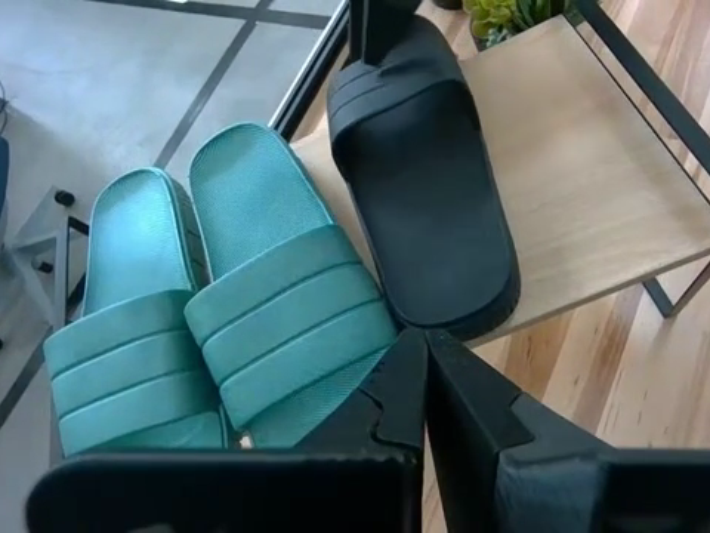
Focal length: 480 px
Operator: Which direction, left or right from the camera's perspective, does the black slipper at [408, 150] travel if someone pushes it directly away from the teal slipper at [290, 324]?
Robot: Right.
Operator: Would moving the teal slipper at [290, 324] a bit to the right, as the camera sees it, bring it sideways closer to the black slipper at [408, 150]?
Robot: Yes.
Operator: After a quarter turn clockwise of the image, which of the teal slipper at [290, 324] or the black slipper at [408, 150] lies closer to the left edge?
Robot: The teal slipper.
